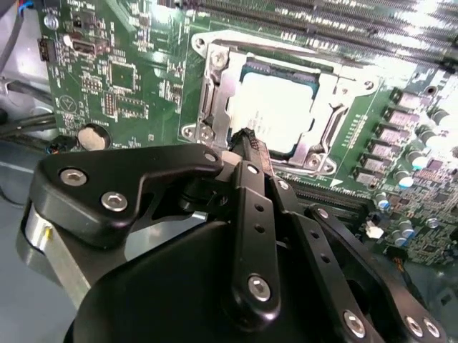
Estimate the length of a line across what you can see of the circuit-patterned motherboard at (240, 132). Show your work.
Real span ≈ 25.5 cm
Endpoints: (60, 132), (453, 132)
Span in pixels = 453 - 60 = 393 px
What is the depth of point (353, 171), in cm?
18.3
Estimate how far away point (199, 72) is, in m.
0.165
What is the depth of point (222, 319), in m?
0.062
